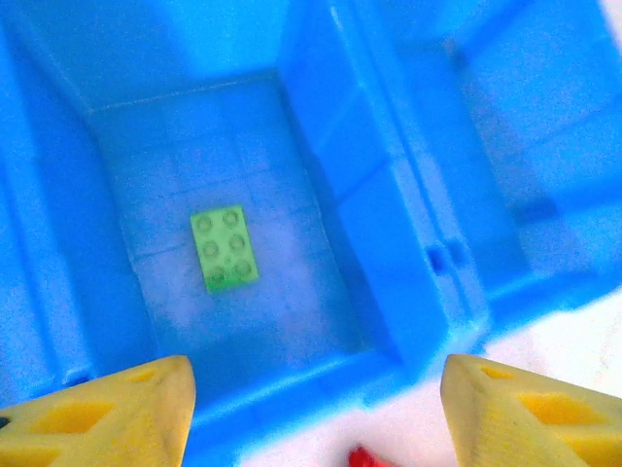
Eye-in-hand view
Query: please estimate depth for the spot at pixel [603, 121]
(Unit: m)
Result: 0.224
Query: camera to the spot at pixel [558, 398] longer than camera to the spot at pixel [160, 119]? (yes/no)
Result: no
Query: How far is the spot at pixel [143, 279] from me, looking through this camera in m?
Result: 0.235
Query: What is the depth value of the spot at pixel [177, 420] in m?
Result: 0.084
